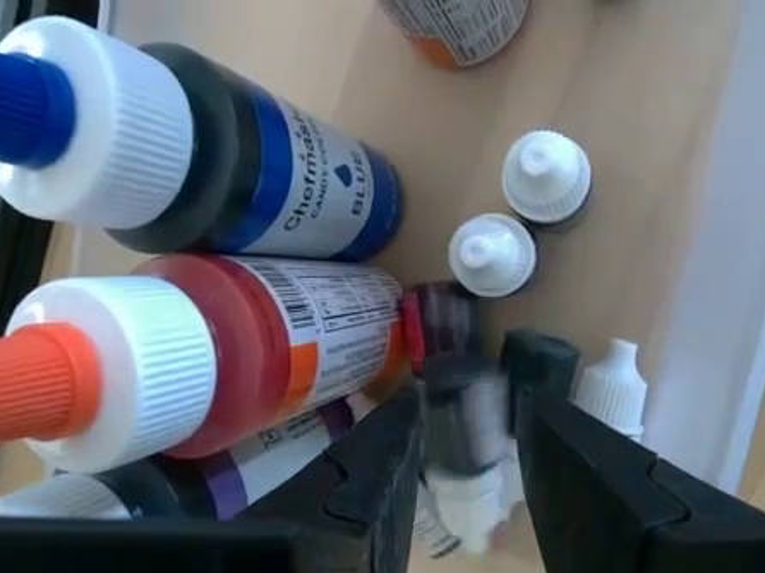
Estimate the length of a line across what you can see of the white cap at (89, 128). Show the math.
Real size: about 2.6 cm
Edges: (74, 222), (105, 34)
Size in pixels = sqrt((105 - 74)^2 + (222 - 34)^2) = 191 px
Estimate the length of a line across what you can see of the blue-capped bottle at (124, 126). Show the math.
Real size: about 2.7 cm
Edges: (100, 226), (143, 48)
Size in pixels = sqrt((143 - 100)^2 + (226 - 48)^2) = 183 px
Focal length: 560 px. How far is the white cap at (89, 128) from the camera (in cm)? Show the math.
Distance from the camera = focal length * real size / size in pixels = 560 * 2.6 / 191 = 7.6 cm
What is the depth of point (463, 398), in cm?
12.1
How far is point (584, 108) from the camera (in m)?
0.14
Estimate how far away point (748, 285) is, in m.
0.13
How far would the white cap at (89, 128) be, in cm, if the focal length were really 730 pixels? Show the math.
Distance from the camera = focal length * real size / size in pixels = 730 * 2.6 / 191 = 9.9 cm
